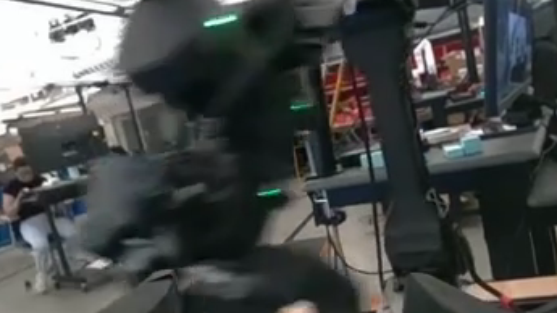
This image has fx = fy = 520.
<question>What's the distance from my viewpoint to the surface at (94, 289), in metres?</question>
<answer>4.638m</answer>
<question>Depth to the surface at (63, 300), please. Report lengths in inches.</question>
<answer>176.7in</answer>
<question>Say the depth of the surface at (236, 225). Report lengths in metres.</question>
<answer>0.288m</answer>
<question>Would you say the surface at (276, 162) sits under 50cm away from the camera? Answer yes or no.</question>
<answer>yes</answer>
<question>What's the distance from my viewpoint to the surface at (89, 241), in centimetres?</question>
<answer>25.3cm</answer>
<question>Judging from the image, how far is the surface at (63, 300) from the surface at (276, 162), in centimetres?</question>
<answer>477.9cm</answer>
